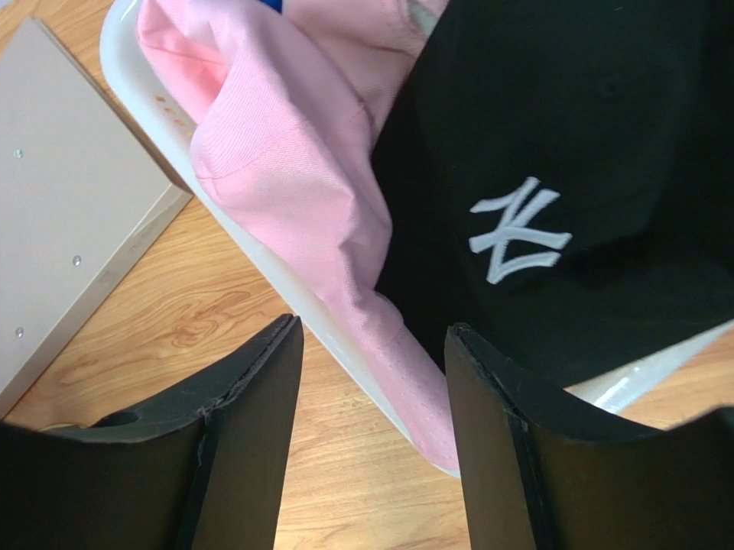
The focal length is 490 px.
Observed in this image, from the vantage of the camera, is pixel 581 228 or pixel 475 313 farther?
pixel 475 313

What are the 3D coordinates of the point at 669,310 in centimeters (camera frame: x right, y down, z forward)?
(10.5, 1.2, 16.8)

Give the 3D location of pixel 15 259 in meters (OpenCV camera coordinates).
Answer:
(-0.310, -0.014, 0.436)

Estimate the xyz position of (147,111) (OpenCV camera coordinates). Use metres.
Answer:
(-0.127, -0.095, 0.287)

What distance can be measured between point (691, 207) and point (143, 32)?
10.50 inches

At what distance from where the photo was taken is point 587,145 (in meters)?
0.15

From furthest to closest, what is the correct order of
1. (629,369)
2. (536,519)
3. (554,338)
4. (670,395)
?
1. (670,395)
2. (629,369)
3. (554,338)
4. (536,519)

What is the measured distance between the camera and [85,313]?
42.3cm

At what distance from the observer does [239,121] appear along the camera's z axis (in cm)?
19.1

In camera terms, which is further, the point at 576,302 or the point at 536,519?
the point at 576,302

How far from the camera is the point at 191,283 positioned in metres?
0.40

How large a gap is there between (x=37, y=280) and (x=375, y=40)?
1.207 feet

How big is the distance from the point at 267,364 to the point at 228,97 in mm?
127

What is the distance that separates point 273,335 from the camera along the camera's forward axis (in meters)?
0.13

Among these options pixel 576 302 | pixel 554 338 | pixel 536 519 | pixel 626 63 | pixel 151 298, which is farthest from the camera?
pixel 151 298

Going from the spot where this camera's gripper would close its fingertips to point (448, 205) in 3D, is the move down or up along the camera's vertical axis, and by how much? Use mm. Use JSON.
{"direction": "up", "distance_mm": 44}

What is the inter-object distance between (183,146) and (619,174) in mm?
231

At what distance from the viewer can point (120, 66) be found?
29.4cm

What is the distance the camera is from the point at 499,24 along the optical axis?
0.503ft

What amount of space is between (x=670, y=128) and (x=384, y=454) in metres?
0.29

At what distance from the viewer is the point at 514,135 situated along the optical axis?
0.521 feet

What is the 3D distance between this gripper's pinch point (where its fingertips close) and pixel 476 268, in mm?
53

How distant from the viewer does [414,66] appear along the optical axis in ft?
0.71

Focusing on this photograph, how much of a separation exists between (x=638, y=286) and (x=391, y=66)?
14.6 centimetres

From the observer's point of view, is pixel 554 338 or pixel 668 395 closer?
pixel 554 338

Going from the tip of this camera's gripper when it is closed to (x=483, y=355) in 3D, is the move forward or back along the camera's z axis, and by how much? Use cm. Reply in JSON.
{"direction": "back", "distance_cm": 4.1}

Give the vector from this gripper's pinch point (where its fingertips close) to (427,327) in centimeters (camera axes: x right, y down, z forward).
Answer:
(2.7, 0.8, 7.8)
